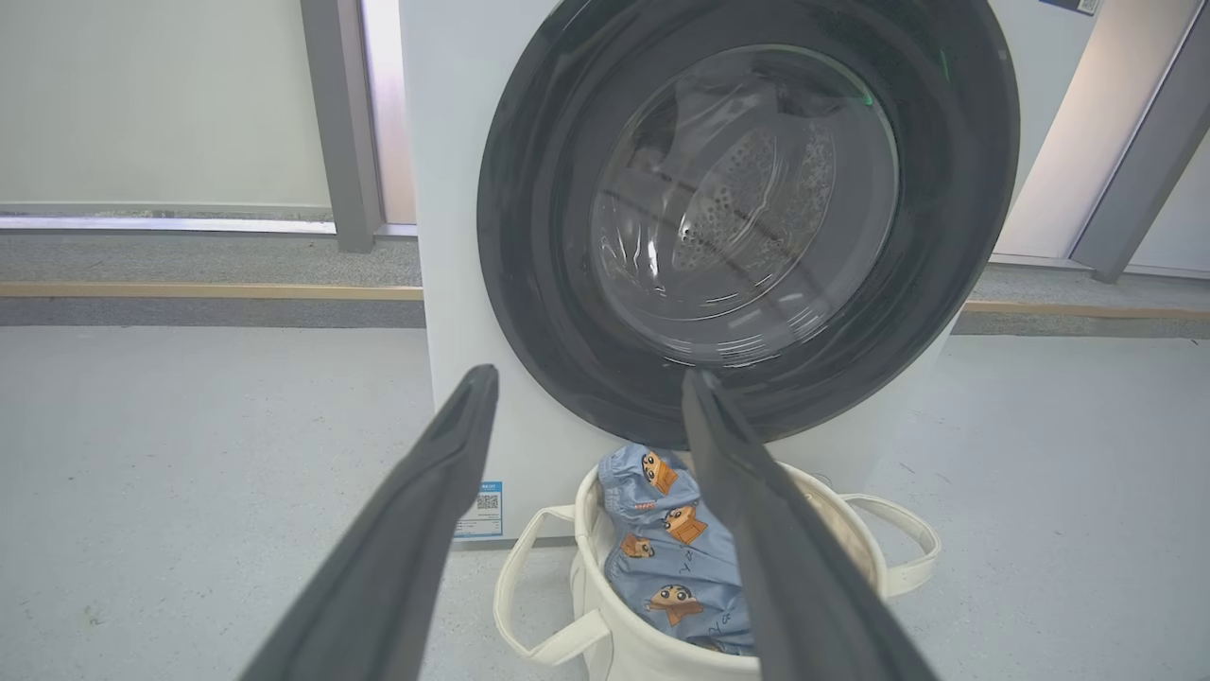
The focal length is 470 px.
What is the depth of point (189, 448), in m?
0.752
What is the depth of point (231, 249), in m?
1.182
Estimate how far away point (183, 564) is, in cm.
58.0
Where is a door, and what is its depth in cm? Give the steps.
Position in the image: (540, 237)
Endpoints: (477, 224), (1002, 224)
Apparent size = 1002 − 477 = 525 px
Real size ≈ 47.4 cm
Depth = focal length × real size ÷ apparent size = 470 × 47.4 ÷ 525 = 42.4 cm
